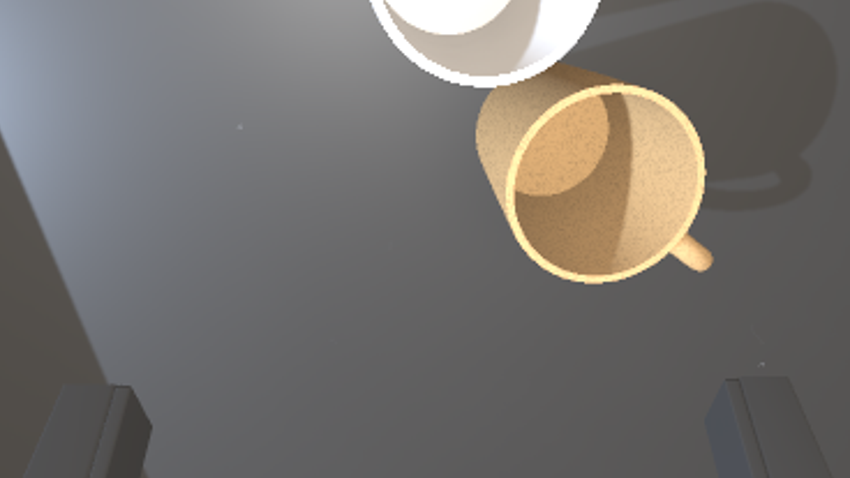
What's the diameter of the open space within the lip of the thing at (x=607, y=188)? 6.9 centimetres
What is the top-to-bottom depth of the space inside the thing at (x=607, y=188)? 8.5 centimetres
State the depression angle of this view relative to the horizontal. 68 degrees
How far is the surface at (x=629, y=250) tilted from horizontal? 87 degrees
